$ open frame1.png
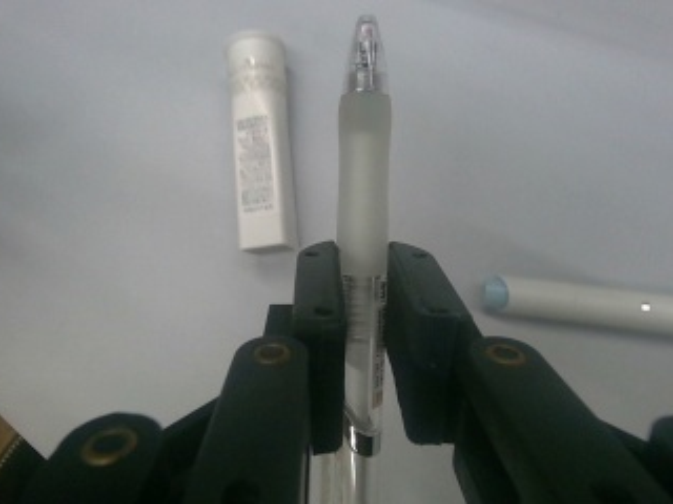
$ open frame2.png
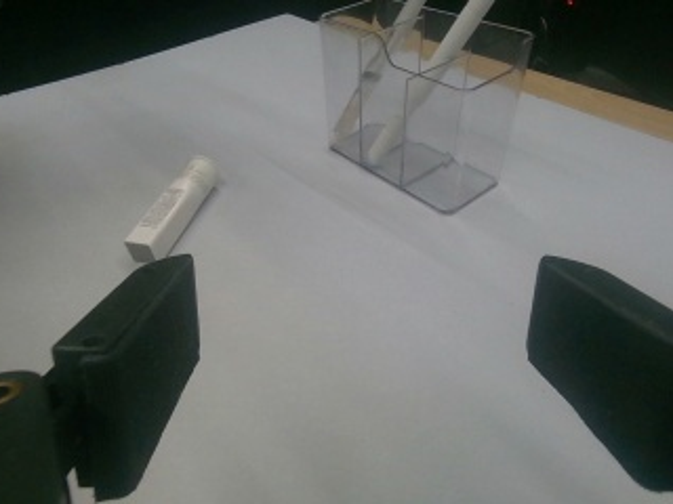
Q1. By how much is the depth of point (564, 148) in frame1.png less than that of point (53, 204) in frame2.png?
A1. 15.2 centimeters

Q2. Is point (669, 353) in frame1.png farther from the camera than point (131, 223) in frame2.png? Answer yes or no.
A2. no

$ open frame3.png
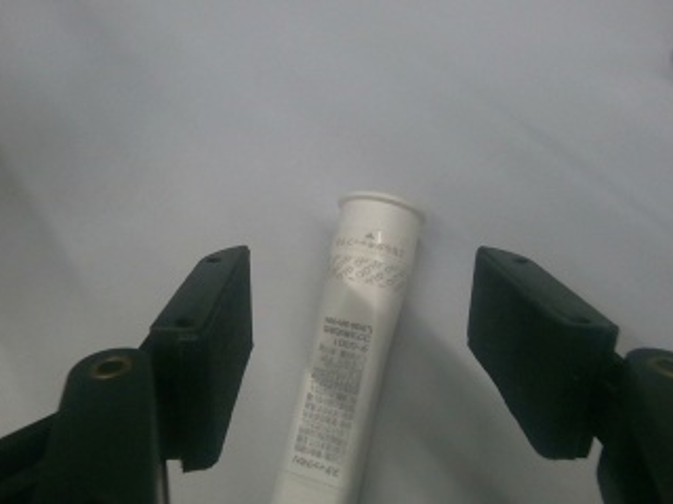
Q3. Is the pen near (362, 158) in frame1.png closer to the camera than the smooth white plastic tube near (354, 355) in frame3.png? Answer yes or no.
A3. yes

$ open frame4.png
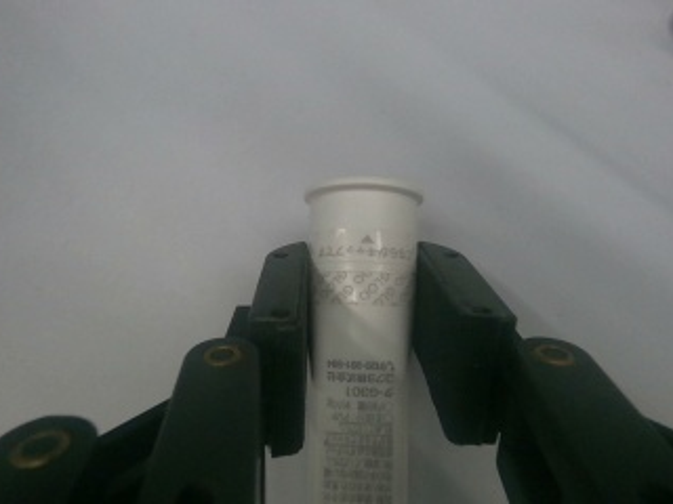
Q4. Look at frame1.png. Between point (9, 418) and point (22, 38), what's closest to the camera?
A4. point (9, 418)

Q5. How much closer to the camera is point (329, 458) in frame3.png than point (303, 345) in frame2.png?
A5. 11.9 centimeters

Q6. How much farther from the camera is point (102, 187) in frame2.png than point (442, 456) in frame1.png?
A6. 17.8 centimeters

